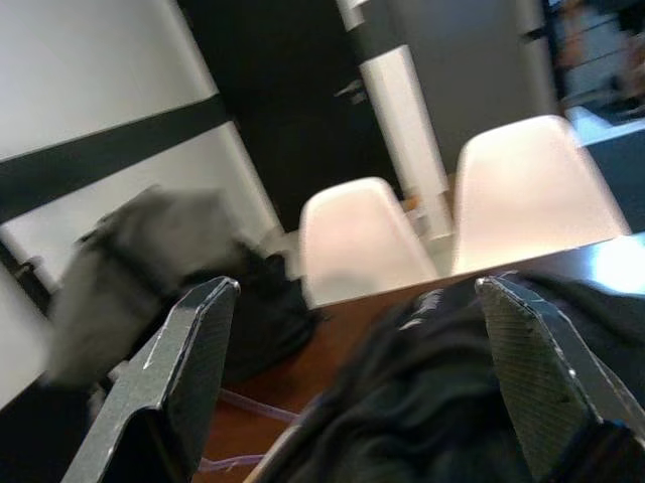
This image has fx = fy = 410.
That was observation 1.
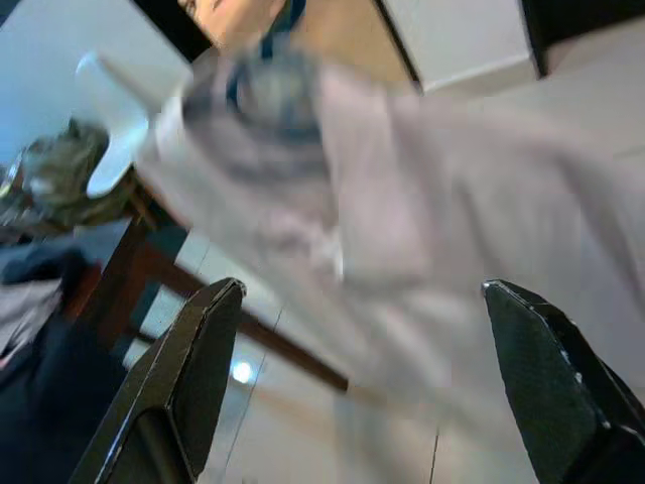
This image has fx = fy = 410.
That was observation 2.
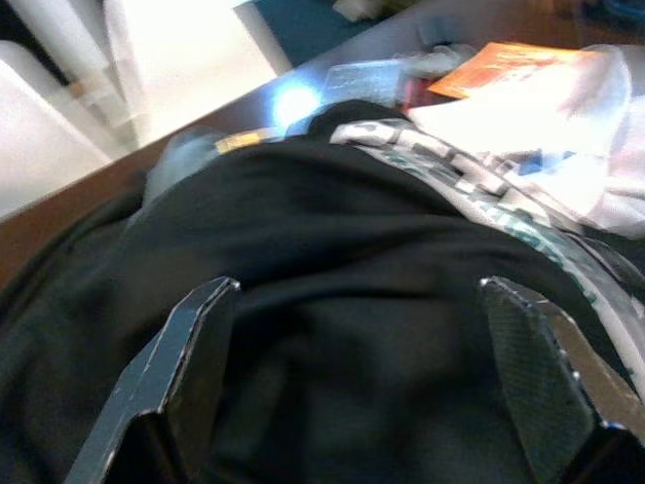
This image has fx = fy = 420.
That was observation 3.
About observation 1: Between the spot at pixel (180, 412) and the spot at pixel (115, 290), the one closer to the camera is the spot at pixel (180, 412).
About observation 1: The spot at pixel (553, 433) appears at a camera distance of 0.076 meters.
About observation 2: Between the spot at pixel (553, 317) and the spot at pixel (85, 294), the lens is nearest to the spot at pixel (553, 317).
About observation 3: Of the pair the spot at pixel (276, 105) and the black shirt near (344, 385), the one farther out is the spot at pixel (276, 105).
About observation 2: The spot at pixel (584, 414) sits 0.067 meters from the camera.
